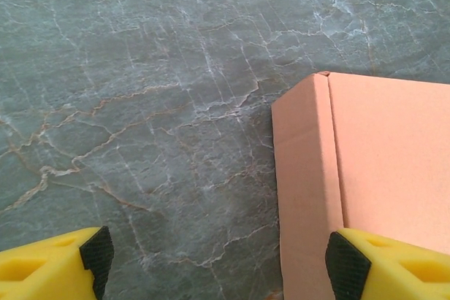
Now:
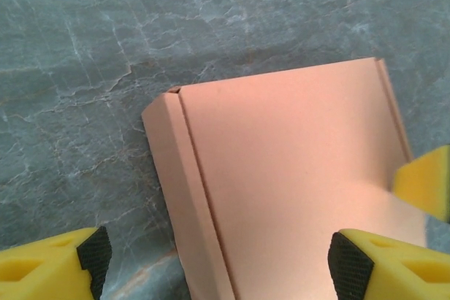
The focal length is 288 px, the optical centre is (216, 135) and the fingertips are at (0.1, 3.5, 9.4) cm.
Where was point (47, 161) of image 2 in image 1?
[185, 173]
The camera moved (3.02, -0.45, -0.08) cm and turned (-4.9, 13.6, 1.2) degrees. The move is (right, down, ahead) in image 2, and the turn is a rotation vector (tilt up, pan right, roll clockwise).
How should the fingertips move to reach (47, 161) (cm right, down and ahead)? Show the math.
In image 1: (185, 173)
Lens distortion: small
Corrected for the turn = (185, 173) rotated by (4.9, -13.6, -1.2) degrees = (114, 151)
Shift in x = 114 - 47 = 67 px
Pixels from centre = 114 - 216 = -102 px
Depth = (focal length · move right - pixels from centre · move ahead) / shift = (288 · 3.02 - (-102) · (-0.08)) / 67 = (869.76 - 8.16) / 67 = 861.6 / 67 = 12.9 cm
Right of the camera = (x - centre x) · depth / focal length = (47 - 216) · 12.9 / 288 = -7.6 cm
Down from the camera = (y - centre y) · depth / focal length = (161 - 135) · 12.9 / 288 = 1.2 cm
From the fingertips = (right, down, depth) - fingertips = (-7.6, 1.2, 12.9) - (0.1, 3.5, 9.4) = (-7.7, -2.3, 3.5) cm
Would closing now pinch that exact spot? no
